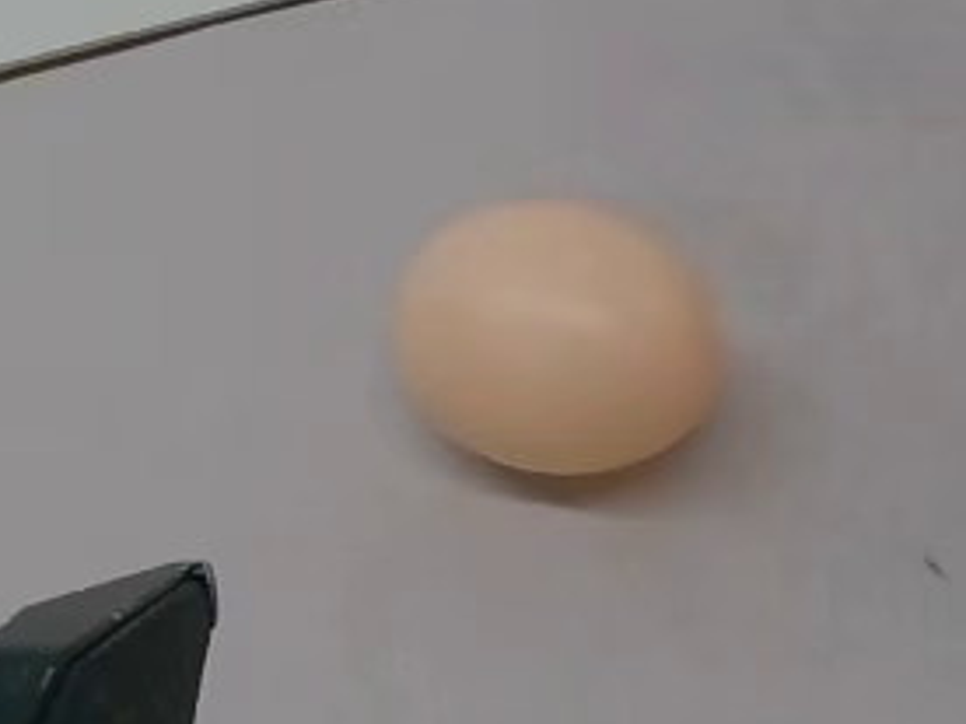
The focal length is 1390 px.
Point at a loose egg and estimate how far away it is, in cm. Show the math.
Pixel: (561, 337)
Endpoints: (393, 339), (726, 339)
Apparent size = 726 - 393 = 333 px
Actual size ≈ 4.6 cm
Depth = focal length · actual size / apparent size = 1390 · 4.6 / 333 = 19.2 cm
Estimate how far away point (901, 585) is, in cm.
18.7
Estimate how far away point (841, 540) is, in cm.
19.3
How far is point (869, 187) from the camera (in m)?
0.230
